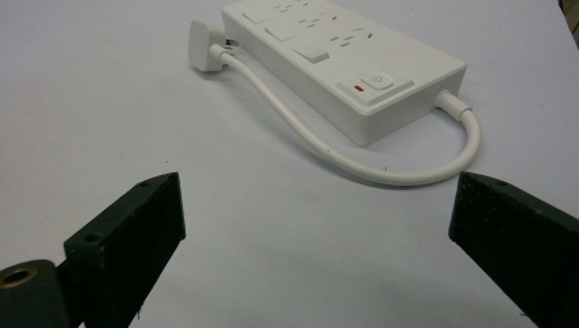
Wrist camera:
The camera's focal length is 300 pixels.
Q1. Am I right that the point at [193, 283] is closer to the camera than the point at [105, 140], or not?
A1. Yep.

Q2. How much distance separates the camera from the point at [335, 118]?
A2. 189 mm.

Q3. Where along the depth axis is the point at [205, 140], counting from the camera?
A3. 195 mm.

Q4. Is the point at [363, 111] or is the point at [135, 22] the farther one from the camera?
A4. The point at [135, 22].

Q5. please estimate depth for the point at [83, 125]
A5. 218 mm.

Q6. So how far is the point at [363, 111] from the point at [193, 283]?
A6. 122 mm.

